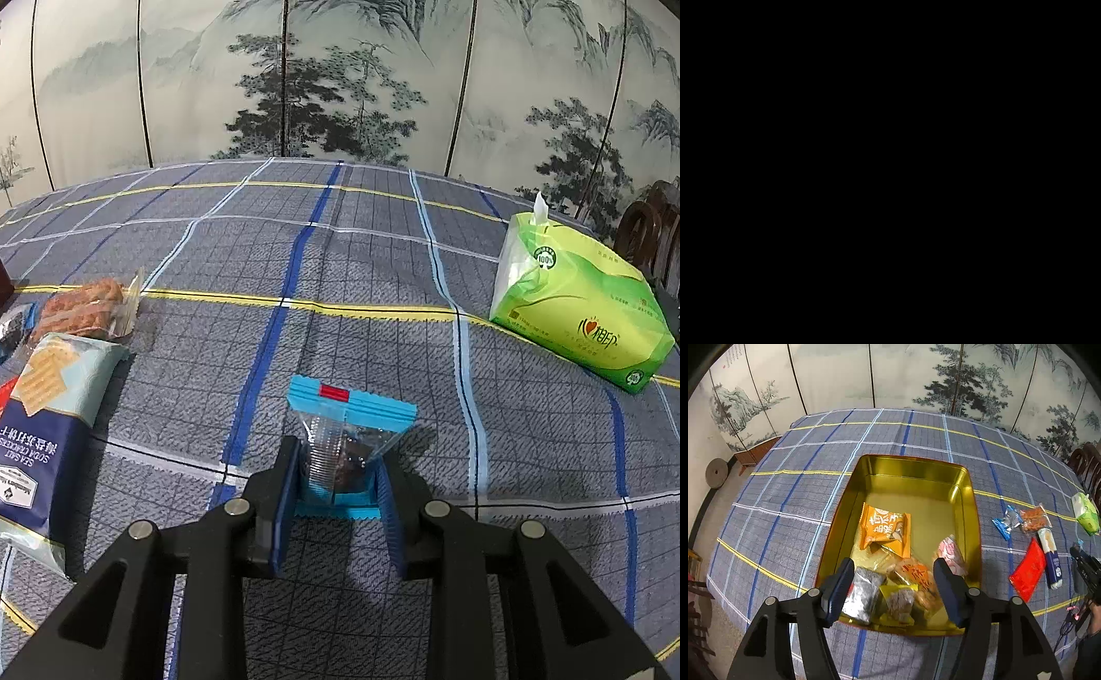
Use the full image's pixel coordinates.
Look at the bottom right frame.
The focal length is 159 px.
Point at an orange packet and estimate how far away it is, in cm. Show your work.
Position in the image: (885, 529)
Endpoints: (859, 525), (910, 535)
Size in pixels = sqrt((910 - 859)^2 + (535 - 525)^2) = 52 px
Real size ≈ 6.8 cm
Depth = focal length * real size / size in pixels = 159 * 6.8 / 52 = 20.8 cm
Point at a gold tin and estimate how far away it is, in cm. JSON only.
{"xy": [969, 489], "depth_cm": 20.9}
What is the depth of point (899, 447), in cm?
32.7
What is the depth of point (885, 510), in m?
0.25
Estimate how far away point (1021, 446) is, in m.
0.37
